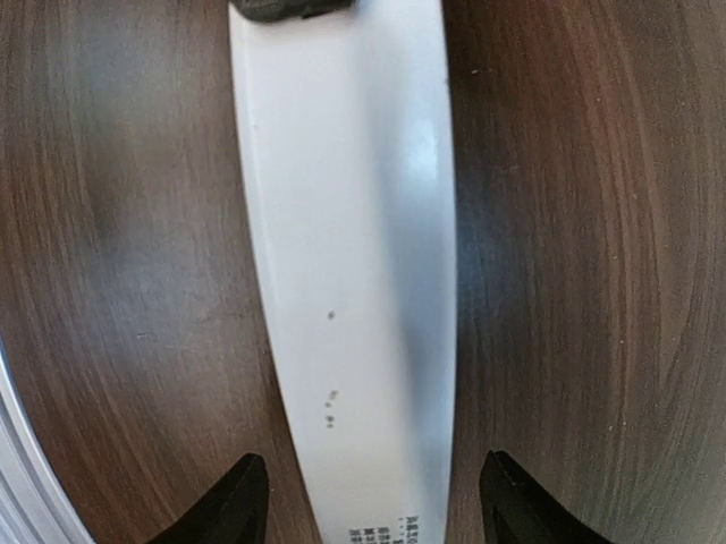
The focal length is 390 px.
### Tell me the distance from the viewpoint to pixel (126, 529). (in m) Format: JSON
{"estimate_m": 0.117}

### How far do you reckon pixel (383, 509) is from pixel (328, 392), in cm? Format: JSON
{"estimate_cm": 3.1}

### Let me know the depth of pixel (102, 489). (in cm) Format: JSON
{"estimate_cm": 11.3}

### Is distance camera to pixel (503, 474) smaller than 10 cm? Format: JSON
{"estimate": true}

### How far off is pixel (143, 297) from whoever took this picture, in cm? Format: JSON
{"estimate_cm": 10.4}

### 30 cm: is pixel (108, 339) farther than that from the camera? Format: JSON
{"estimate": false}

